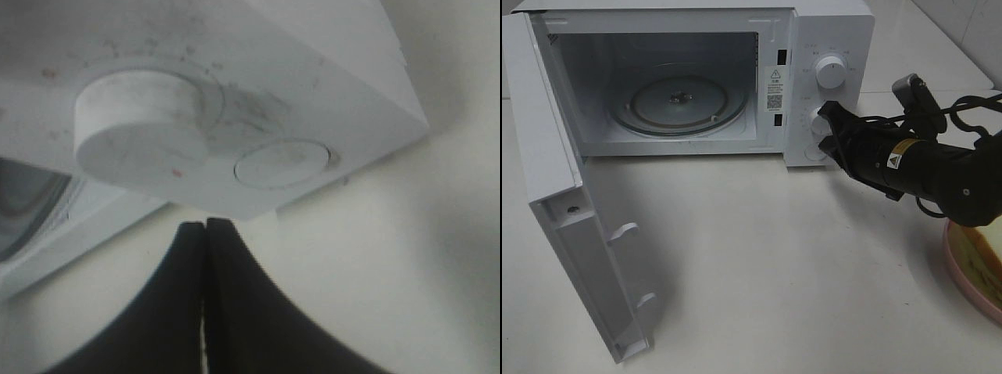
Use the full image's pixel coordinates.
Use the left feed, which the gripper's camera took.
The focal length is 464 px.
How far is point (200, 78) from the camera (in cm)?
12.7
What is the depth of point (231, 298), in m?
0.081
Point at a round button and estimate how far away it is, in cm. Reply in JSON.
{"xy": [281, 164], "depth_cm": 17.2}
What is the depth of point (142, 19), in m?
0.109
